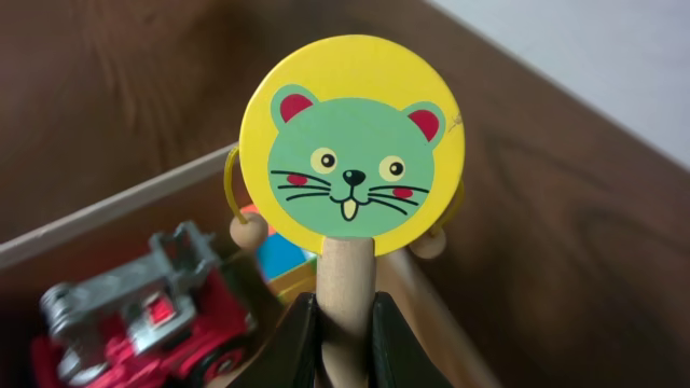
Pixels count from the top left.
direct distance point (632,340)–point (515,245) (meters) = 0.086
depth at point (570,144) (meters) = 0.296
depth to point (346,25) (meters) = 0.388
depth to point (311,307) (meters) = 0.086
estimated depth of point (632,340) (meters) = 0.217
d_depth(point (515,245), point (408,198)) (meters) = 0.167
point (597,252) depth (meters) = 0.247
